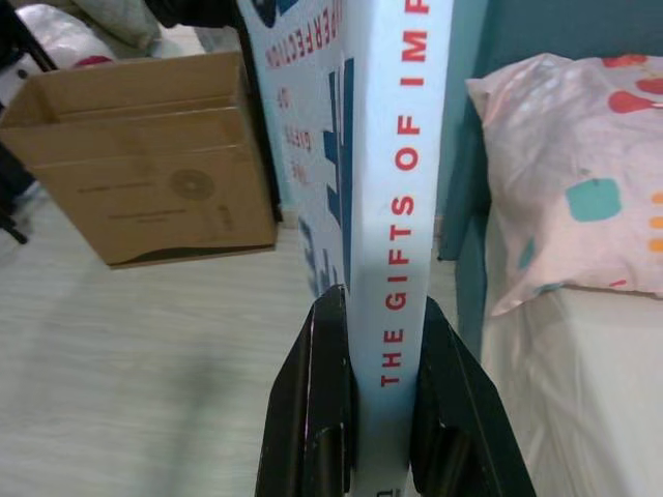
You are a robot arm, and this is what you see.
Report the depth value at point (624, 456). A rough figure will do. approx. 350 millimeters
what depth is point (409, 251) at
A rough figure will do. approx. 64 millimeters
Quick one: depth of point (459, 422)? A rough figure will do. approx. 63 millimeters
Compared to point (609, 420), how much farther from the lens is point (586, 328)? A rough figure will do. approx. 63 millimeters
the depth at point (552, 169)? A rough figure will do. approx. 489 millimeters
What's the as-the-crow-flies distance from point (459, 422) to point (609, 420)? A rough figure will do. approx. 402 millimeters
